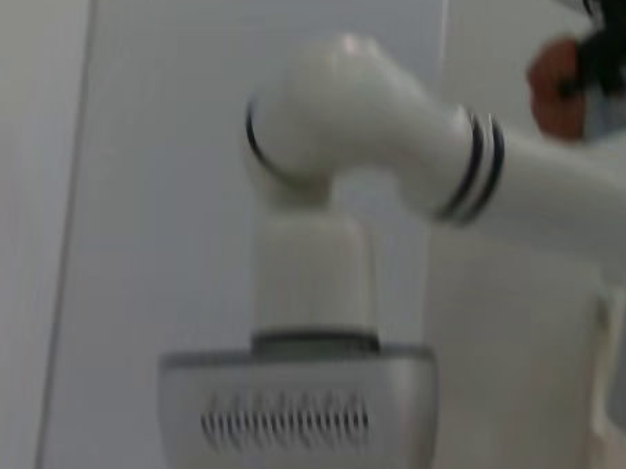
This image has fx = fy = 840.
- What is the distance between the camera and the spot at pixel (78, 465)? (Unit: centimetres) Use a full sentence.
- The spot at pixel (78, 465) has a depth from the camera of 86.3 centimetres.
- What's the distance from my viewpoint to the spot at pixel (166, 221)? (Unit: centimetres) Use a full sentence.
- Relative to the camera, the spot at pixel (166, 221) sits at a depth of 88.9 centimetres.
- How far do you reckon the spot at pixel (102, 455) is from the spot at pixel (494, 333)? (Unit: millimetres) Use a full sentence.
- The vector from the spot at pixel (102, 455) to the spot at pixel (494, 333) has a length of 1141 millimetres.
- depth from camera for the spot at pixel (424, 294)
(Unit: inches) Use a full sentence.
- Seen from the camera, the spot at pixel (424, 294) lies at a depth of 34.0 inches.
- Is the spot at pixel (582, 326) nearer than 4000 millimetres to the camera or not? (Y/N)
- Y
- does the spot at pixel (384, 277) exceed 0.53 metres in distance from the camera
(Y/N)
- Y
